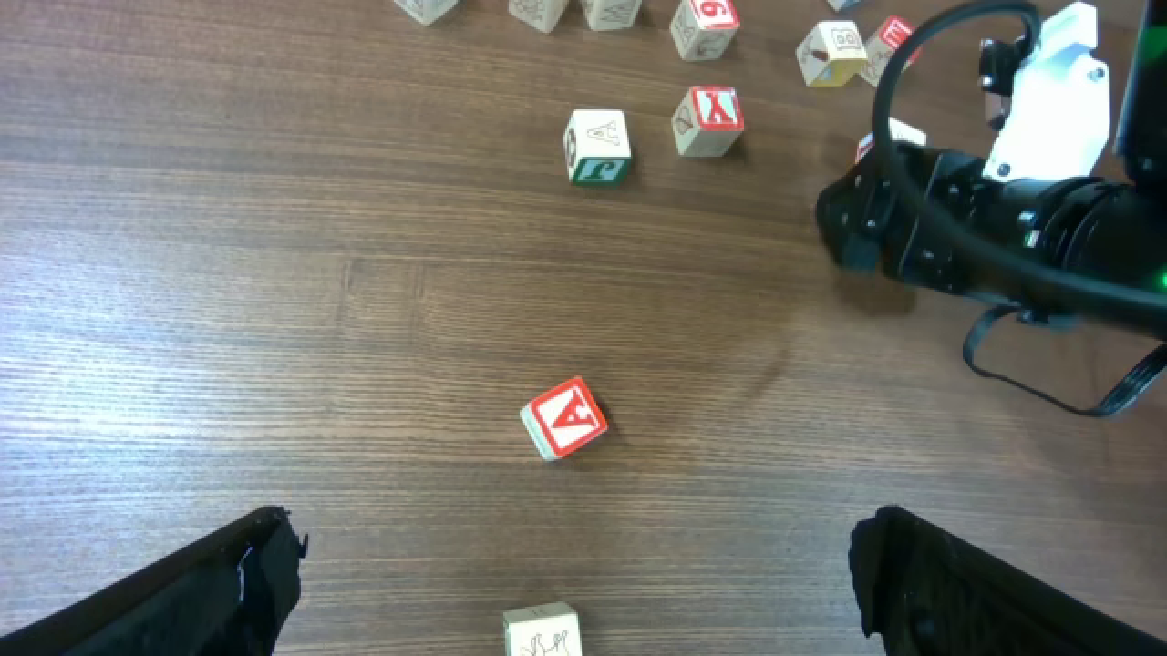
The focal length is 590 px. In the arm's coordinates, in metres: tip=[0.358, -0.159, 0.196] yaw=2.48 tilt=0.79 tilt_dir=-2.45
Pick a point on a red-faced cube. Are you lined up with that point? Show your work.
Red-faced cube: at (566, 421)
Where the gripper would land if lowered straight down: (491, 525)
Offset right in the image ≈ 0.030 m
Offset up in the image ≈ 0.048 m
Image right, in the arm's axes = (cos(yaw), sin(yaw)) = (cos(2.48), sin(2.48)) = (-0.789, 0.614)
Image up, in the arm's axes = (-sin(yaw), cos(yaw)) = (-0.614, -0.789)
Move = offset right × image right + offset up × image up = 0.030 × (-0.789, 0.614) + 0.048 × (-0.614, -0.789) = (-0.053, -0.019) m
Goal = tip + move = (0.358, -0.159) + (-0.053, -0.019) = (0.305, -0.178) m
Distance to move = √((-0.053)² + (-0.019)²) = 0.056 m
Lined up (within 0.02 m)? 0.056 ≥ 0.02, so no
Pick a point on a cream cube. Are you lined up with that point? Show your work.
Cream cube: at (832, 55)
Where the gripper would land if lowered straight down: (491, 525)
Offset right in the image ≈ 0.202 m
Offset up in the image ≈ 0.297 m
Image right, in the arm's axes = (cos(yaw), sin(yaw)) = (cos(2.48), sin(2.48)) = (-0.789, 0.614)
Image up, in the arm's axes = (-sin(yaw), cos(yaw)) = (-0.614, -0.789)
Move = offset right × image right + offset up × image up = 0.202 × (-0.789, 0.614) + 0.297 × (-0.614, -0.789) = (-0.342, -0.110) m
Goal = tip + move = (0.358, -0.159) + (-0.342, -0.110) = (0.016, -0.269) m
Distance to move = √((-0.342)² + (-0.110)²) = 0.359 m
Lined up (within 0.02 m)? 0.359 ≥ 0.02, so no
